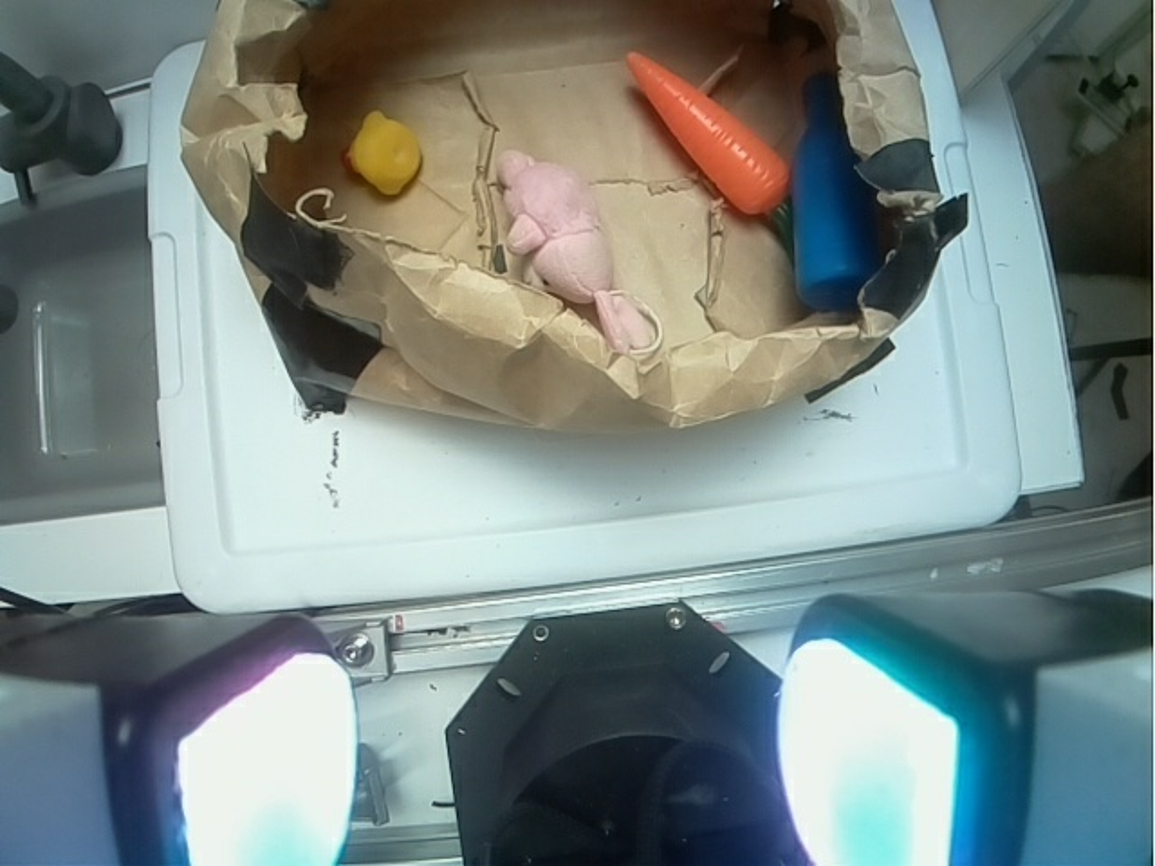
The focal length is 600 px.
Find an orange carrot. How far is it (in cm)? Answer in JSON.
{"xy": [744, 166], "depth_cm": 26.7}
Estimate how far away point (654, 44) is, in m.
0.29
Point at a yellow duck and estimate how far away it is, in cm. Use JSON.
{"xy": [383, 154], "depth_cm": 27.6}
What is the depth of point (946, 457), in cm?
28.4
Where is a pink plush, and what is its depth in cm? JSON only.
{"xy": [554, 230], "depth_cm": 25.8}
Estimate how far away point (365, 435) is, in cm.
28.7
